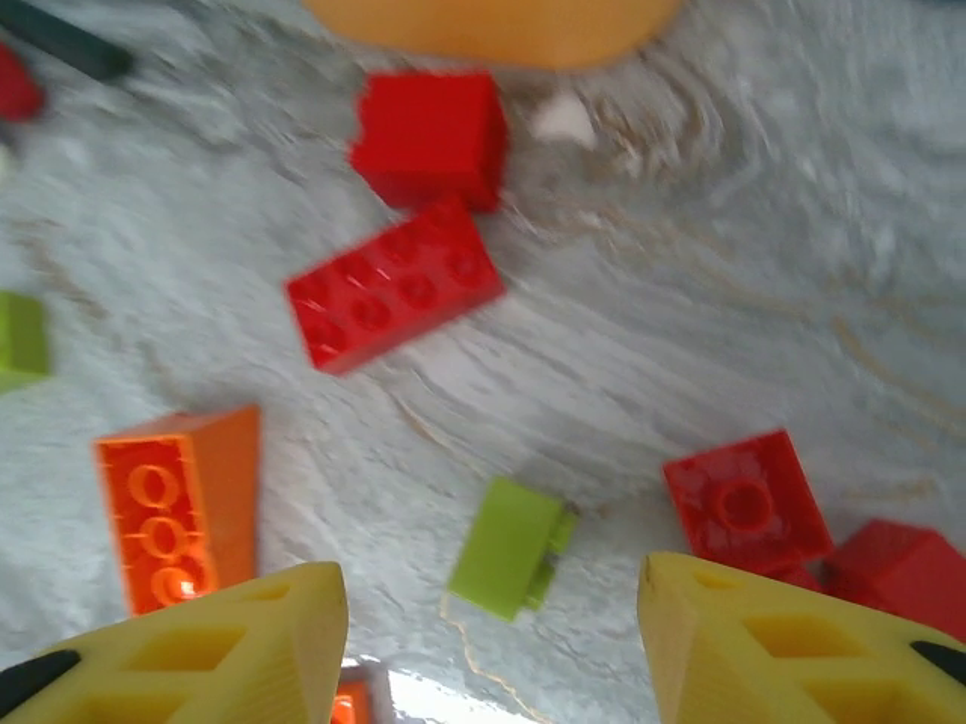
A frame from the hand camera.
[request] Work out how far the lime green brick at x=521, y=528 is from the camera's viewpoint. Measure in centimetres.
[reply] 14.7 cm, roughly.
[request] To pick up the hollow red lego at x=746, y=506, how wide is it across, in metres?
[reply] 0.032 m, roughly.
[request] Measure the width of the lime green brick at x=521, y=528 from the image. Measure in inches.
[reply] Best guess: 1.0 in.
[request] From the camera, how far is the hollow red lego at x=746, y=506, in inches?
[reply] 5.8 in or so.
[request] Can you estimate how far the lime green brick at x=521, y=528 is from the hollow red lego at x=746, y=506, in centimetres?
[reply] I get 5.7 cm.
